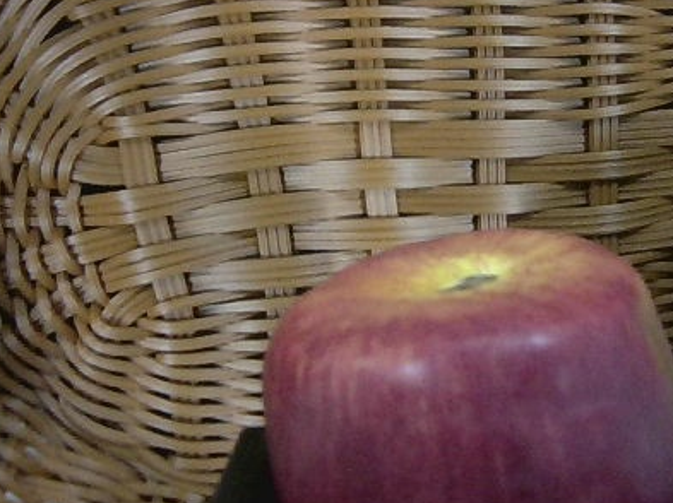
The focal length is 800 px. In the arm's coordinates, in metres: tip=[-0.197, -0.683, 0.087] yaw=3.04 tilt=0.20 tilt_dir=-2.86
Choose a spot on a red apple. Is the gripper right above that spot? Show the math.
Red apple: pixel (480, 428)
Spot straight below the gripper: (473, 455)
Gap right in the picture ≈ -0.007 m
Gap up in the picture ≈ 0.018 m
Picture right, in the arm's axes = (cos(yaw), sin(yaw)) = (cos(3.04), sin(3.04)) = (-0.995, 0.101)
Picture up, in the arm's axes = (-sin(yaw), cos(yaw)) = (-0.101, -0.995)
Move = gap right × picture right + gap up × picture up = -0.007 × (-0.995, 0.101) + 0.018 × (-0.101, -0.995) = (0.005, -0.019) m
Target = tip + move = (-0.197, -0.683) + (0.005, -0.019) = (-0.192, -0.702) m
Length of the move = √(0.005² + (-0.019)²) = 0.01965 m
Lined up (within 0.02 m)? 0.01965 < 0.02, so yes
